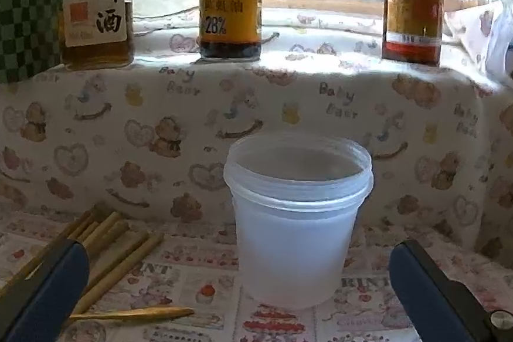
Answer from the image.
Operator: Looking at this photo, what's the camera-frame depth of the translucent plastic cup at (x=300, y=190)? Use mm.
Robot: 192 mm
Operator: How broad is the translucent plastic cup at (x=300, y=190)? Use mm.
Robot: 74 mm
